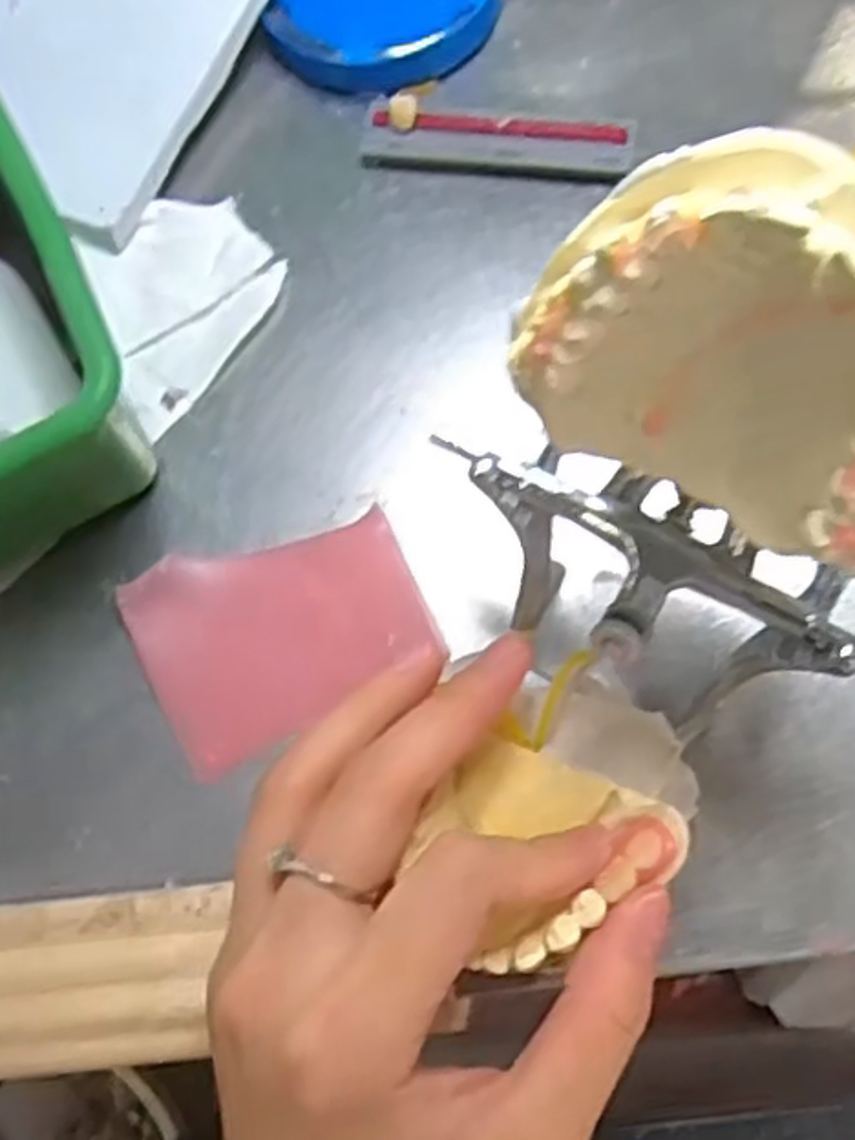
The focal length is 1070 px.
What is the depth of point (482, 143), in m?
0.321
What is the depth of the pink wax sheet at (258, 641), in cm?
28.6
